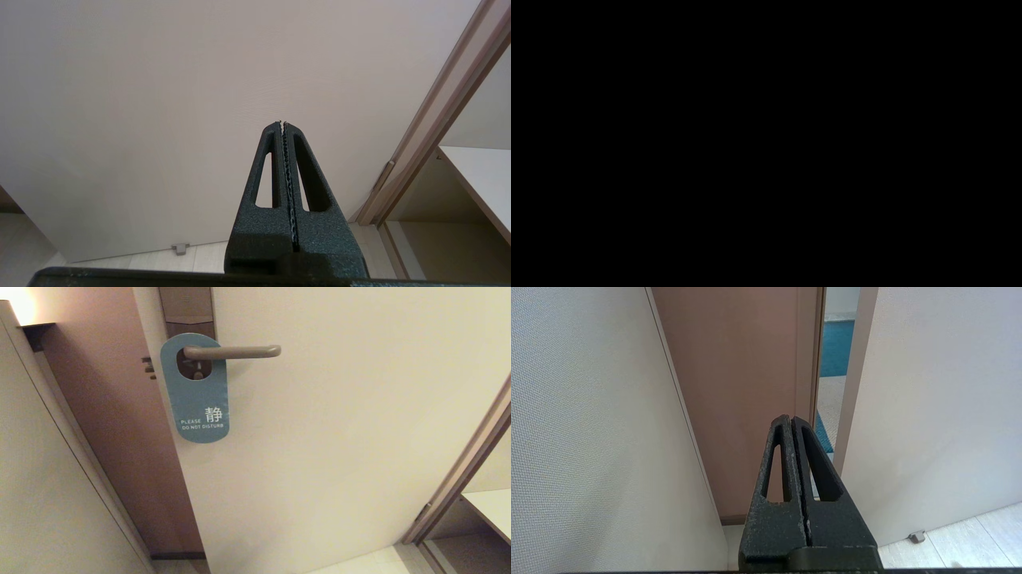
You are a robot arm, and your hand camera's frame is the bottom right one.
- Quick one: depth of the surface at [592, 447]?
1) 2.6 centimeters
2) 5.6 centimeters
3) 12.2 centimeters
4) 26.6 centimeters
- 4)
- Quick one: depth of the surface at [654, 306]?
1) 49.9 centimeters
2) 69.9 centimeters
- 1)
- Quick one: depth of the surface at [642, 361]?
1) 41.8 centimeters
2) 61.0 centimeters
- 1)
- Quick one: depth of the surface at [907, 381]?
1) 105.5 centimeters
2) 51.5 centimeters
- 2)
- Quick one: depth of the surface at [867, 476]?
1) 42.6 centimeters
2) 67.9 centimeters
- 2)
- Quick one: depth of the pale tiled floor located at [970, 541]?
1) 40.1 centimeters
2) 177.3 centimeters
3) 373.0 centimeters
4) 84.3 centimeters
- 4)
